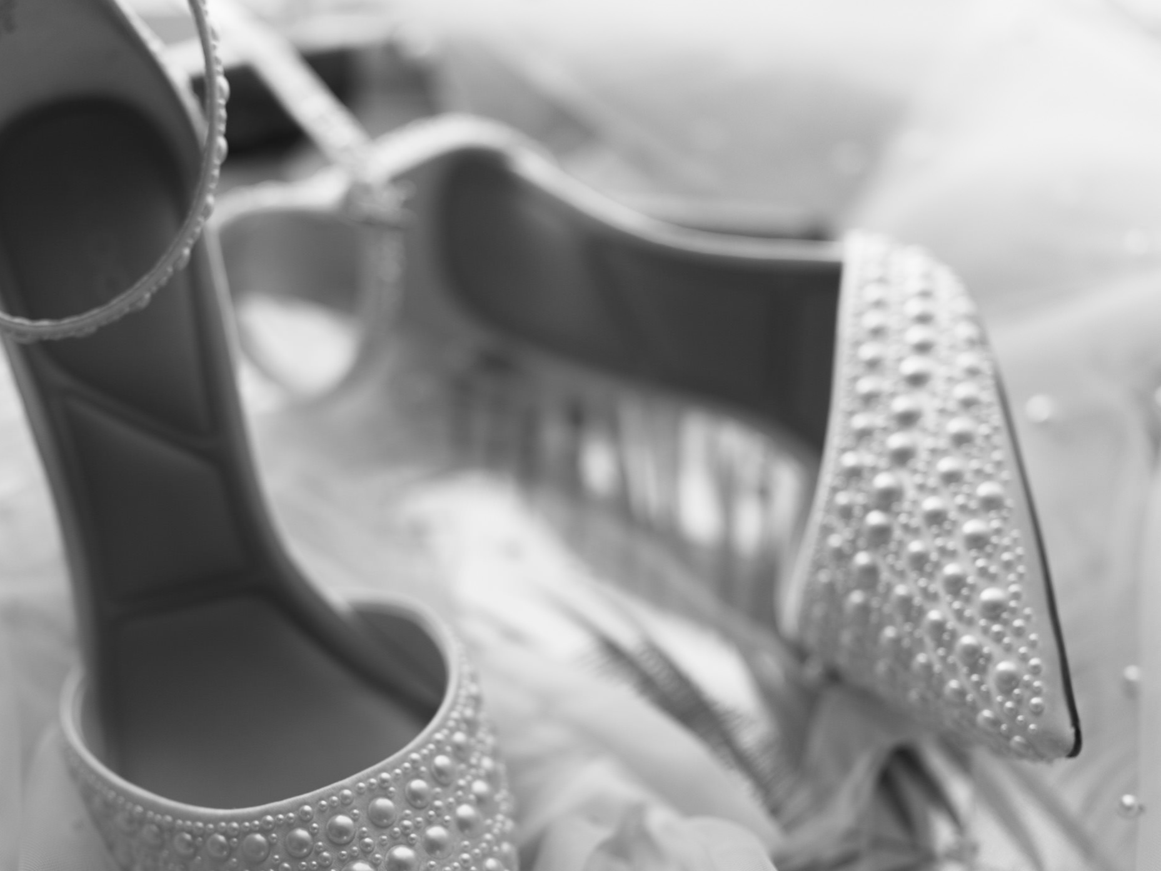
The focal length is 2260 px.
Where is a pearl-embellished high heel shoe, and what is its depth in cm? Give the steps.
Location: (744, 352)
Edge pixels: (265, 70), (1059, 628)
Span in the image = sqrt((1059 - 265)**2 + (628 - 70)**2) = 970 px
Physical span ~ 20.0 cm
Distance from the camera = focal length * physical span / span in the image = 2260 * 20.0 / 970 = 46.6 cm
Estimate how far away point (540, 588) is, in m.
0.483
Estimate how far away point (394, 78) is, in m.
0.575
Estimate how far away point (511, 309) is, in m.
0.516
